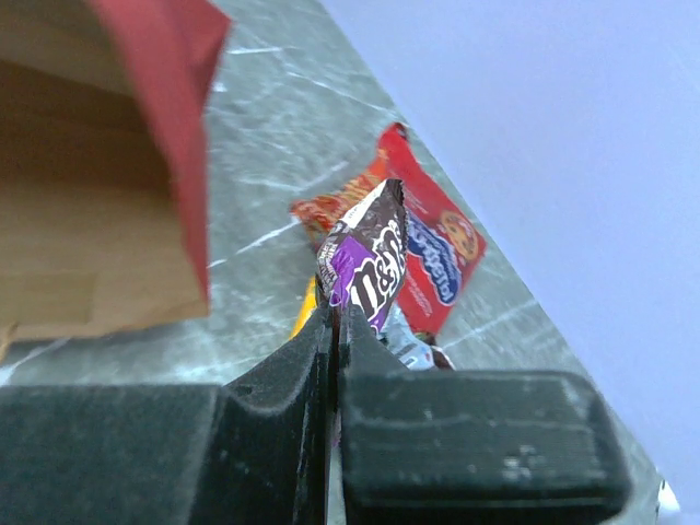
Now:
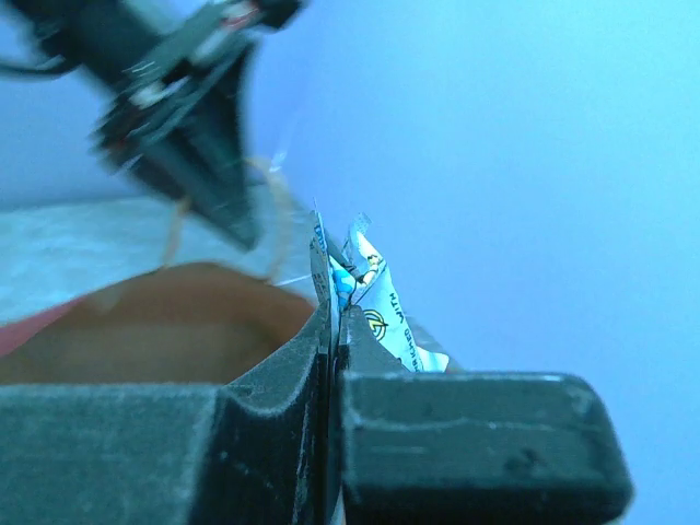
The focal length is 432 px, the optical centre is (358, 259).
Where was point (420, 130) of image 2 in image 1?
out of view
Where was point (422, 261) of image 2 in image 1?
[436, 58]
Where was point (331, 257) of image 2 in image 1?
moved
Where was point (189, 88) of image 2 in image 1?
out of view
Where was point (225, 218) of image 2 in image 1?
moved
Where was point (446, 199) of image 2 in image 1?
out of view
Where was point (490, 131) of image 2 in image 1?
out of view
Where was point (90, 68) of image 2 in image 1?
moved
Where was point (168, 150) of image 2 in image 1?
out of view
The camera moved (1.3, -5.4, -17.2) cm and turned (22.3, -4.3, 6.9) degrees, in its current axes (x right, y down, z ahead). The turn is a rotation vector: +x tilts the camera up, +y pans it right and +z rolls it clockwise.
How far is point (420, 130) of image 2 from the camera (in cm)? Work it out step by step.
Same point in image 1: out of view, so can't triangulate
Estimated depth ≈ 76.8 cm
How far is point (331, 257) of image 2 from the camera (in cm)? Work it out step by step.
Same point in image 1: it moved, so can't triangulate
Estimated depth ≈ 15.4 cm
